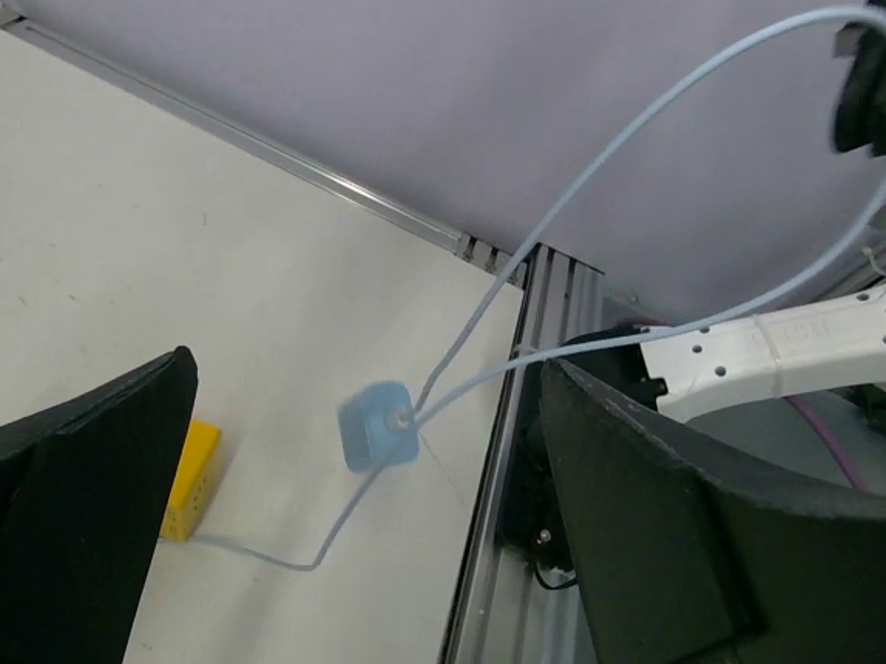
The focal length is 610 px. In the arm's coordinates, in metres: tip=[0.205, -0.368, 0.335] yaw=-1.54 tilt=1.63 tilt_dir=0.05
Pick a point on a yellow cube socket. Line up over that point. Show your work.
Yellow cube socket: at (201, 462)
Where the gripper would land: (219, 661)
Gap right in the image ≈ -0.038 m
Gap up in the image ≈ 0.095 m
Image right, in the arm's axes = (cos(yaw), sin(yaw)) = (cos(-1.54), sin(-1.54)) = (0.031, -1.000)
Image up, in the arm's axes = (-sin(yaw), cos(yaw)) = (1.000, 0.031)
Move = gap right * image right + gap up * image up = -0.038 * (0.031, -1.000) + 0.095 * (1.000, 0.031) = (0.094, 0.041) m
Target = tip + move = (0.205, -0.368) + (0.094, 0.041) = (0.299, -0.327) m
Length of the move = sqrt(0.094^2 + 0.041^2) = 0.103 m
Lined up to begin with (within 0.02 m)? 0.103 >= 0.02, so no
